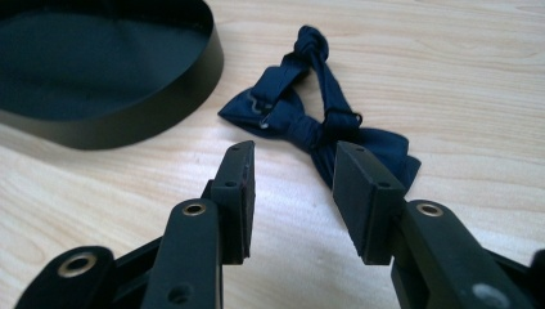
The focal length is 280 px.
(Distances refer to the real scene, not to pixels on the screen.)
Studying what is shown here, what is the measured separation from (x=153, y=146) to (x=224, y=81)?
7.0 cm

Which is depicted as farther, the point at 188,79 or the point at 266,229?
the point at 188,79

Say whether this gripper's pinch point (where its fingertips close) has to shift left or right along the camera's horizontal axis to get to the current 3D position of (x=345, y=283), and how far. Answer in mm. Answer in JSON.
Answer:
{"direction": "right", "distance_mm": 23}

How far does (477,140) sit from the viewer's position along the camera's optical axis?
158 mm

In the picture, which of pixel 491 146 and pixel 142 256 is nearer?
pixel 142 256

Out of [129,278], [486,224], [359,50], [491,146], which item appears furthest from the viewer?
[359,50]

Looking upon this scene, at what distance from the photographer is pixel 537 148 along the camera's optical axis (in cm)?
15.1

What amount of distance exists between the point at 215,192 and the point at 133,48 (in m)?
0.23

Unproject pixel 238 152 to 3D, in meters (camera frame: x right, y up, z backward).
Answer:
(-0.011, 0.001, -0.094)

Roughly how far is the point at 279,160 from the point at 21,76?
244 mm

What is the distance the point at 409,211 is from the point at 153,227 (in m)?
0.13

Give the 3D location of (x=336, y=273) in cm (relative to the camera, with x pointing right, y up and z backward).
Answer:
(2.9, -5.4, -12.6)

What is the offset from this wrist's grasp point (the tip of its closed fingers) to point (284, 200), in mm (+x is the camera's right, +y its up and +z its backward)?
(-2, -18, -37)

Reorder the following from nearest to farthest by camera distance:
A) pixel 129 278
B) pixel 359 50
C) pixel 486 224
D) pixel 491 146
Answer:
pixel 129 278, pixel 486 224, pixel 491 146, pixel 359 50

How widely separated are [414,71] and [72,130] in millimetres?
225

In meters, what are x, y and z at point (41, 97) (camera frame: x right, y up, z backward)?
(-0.183, 0.045, -0.220)

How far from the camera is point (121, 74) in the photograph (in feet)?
0.74

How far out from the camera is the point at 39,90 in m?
0.23

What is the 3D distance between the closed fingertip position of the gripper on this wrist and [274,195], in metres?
0.04

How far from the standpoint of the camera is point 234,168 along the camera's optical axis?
0.08m

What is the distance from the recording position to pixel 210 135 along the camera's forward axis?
0.592 ft

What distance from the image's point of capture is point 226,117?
179 mm

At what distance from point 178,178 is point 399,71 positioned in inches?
6.51

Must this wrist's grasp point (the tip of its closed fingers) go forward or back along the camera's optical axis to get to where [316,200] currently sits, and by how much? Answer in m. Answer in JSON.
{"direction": "forward", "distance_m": 0.035}

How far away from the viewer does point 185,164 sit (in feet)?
0.56

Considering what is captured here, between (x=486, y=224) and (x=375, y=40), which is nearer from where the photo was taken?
(x=486, y=224)

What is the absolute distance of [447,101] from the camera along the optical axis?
17.7 centimetres
